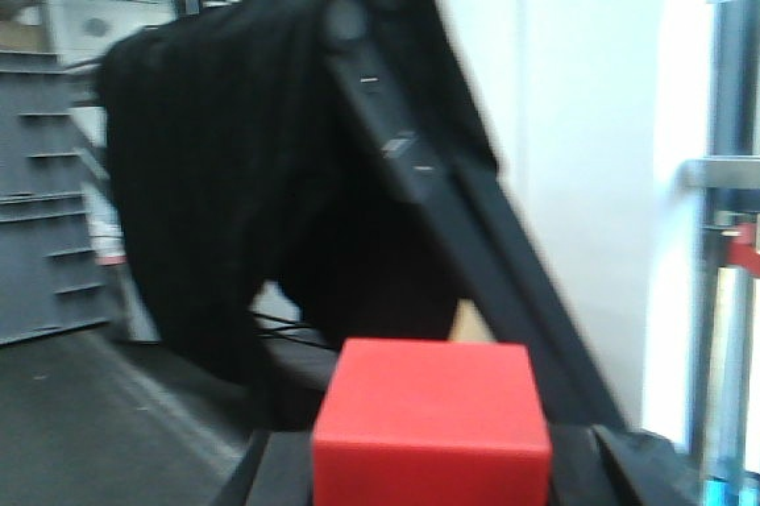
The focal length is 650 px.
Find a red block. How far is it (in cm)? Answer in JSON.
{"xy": [431, 444], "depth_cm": 8.3}
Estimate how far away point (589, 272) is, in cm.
131.6
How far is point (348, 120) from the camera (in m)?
0.513
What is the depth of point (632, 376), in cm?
128.5
